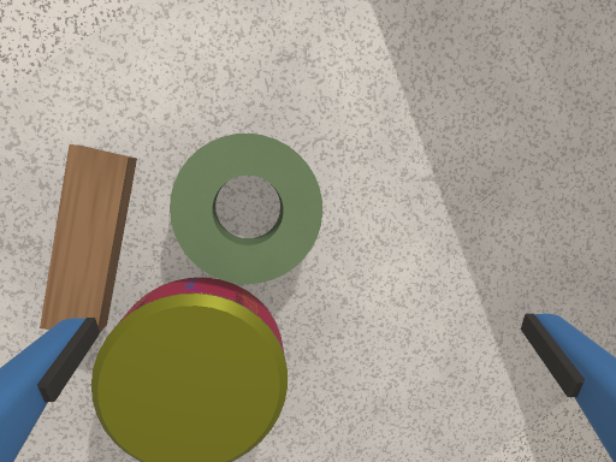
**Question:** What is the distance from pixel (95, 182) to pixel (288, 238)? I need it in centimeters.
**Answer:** 8.8

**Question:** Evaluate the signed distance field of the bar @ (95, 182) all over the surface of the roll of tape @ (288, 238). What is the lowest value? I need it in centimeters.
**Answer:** 2.1

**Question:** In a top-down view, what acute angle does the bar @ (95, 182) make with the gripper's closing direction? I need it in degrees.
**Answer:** 76

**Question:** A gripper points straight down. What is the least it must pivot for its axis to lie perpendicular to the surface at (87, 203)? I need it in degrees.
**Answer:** 0

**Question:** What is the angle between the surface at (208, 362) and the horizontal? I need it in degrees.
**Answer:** 0

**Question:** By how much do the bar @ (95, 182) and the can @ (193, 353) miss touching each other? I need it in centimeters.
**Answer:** 0.6

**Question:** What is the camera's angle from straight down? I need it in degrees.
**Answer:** 12

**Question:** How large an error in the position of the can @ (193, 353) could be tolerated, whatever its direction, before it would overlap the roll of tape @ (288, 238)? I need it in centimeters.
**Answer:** 0.4

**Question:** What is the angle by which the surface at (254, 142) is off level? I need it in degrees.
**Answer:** 0

